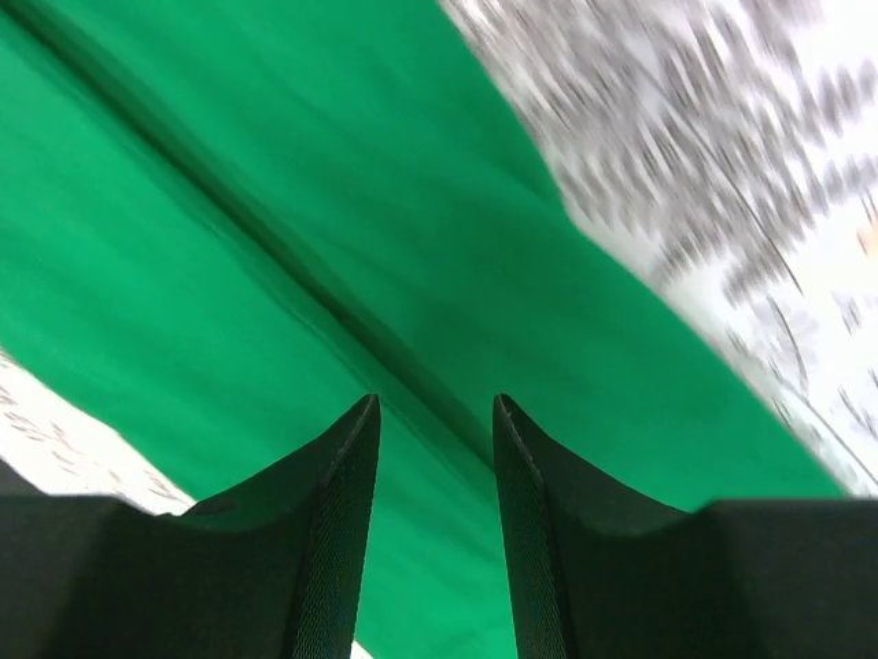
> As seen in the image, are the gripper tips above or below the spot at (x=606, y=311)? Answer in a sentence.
In the image, the gripper tips are below the spot at (x=606, y=311).
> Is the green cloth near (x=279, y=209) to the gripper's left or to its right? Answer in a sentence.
I'd say left.
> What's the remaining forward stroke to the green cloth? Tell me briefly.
Around 4.8 cm to go.
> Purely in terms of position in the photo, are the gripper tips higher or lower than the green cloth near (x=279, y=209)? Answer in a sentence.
In the photo, the gripper tips appear lower than the green cloth near (x=279, y=209).
